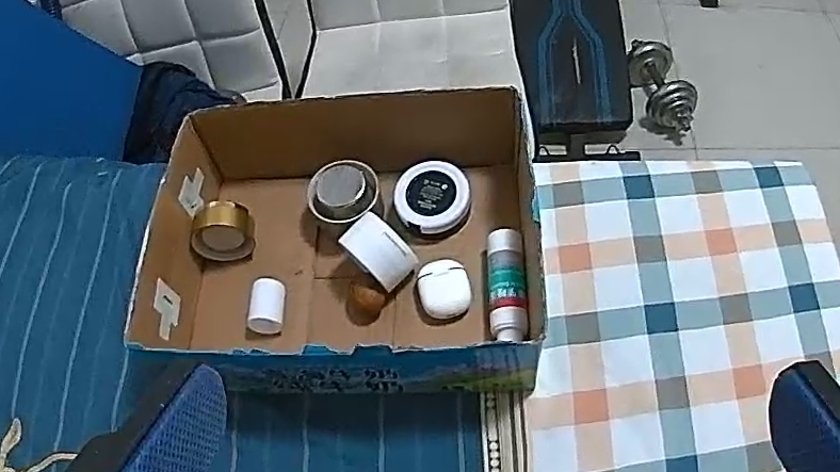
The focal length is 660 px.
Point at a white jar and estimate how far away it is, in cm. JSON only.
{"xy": [378, 250], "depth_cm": 46.9}
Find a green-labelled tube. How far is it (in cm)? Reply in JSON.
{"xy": [506, 286], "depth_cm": 48.1}
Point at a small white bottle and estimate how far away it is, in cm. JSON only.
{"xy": [267, 304], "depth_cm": 46.6}
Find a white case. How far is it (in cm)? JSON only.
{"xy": [445, 288], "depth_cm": 48.1}
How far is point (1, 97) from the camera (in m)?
0.64
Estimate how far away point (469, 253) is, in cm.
51.5
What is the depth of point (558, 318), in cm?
48.1
